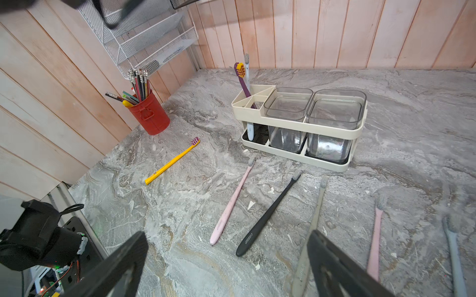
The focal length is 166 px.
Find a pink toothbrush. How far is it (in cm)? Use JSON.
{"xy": [232, 203], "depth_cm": 33.7}
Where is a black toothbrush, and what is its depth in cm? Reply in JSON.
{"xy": [270, 213], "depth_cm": 30.1}
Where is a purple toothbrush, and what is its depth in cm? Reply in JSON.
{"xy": [243, 82], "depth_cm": 34.0}
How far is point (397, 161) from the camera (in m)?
0.298
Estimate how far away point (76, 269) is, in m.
0.337
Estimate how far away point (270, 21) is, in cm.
59.0
